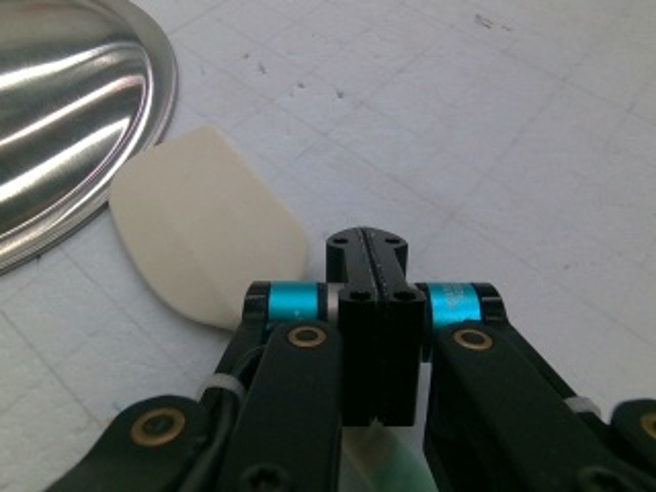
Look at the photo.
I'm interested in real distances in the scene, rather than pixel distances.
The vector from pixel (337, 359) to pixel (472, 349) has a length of 2.0 centimeters.
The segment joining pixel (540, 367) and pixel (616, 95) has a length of 13.9 centimeters.
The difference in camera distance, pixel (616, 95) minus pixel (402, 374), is 8.4 centimeters.
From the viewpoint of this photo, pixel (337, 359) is 6.2 centimeters away.
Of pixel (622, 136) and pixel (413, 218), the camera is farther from pixel (622, 136).
